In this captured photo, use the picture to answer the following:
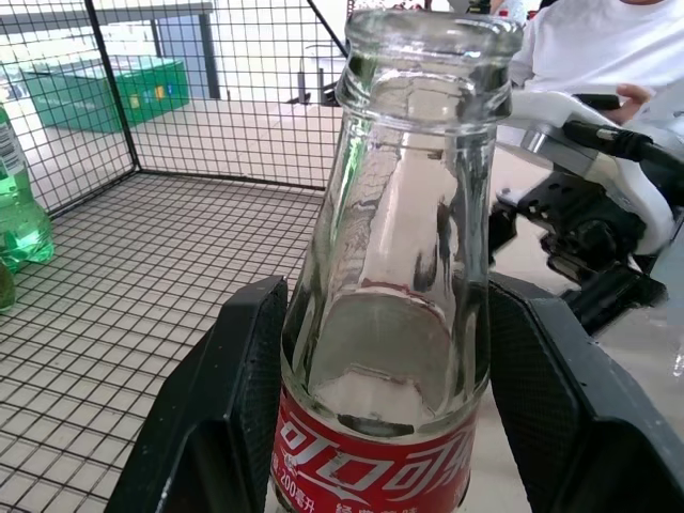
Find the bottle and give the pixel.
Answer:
(400, 268)

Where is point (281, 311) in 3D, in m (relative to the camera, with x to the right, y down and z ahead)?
(-0.013, 0.012, 0.094)

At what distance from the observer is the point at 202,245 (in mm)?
333

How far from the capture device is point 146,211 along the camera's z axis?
1.255ft

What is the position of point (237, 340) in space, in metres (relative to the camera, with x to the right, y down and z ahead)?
(-0.018, 0.015, 0.072)

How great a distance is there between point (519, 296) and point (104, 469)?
187mm

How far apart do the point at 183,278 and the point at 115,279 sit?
1.86 inches

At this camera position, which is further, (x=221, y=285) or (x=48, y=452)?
(x=221, y=285)

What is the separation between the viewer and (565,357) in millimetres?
65

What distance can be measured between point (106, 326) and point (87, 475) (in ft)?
0.326

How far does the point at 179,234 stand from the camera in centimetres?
34.8

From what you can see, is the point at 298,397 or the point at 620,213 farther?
the point at 620,213

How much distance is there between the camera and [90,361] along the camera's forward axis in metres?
0.230

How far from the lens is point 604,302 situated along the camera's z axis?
0.551ft

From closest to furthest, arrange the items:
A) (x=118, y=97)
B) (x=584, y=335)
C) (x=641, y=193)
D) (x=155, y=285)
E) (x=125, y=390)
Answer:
1. (x=584, y=335)
2. (x=641, y=193)
3. (x=125, y=390)
4. (x=155, y=285)
5. (x=118, y=97)

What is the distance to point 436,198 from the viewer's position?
0.264 feet

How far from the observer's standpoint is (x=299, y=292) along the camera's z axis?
0.089 meters

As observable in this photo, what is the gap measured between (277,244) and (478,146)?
267mm
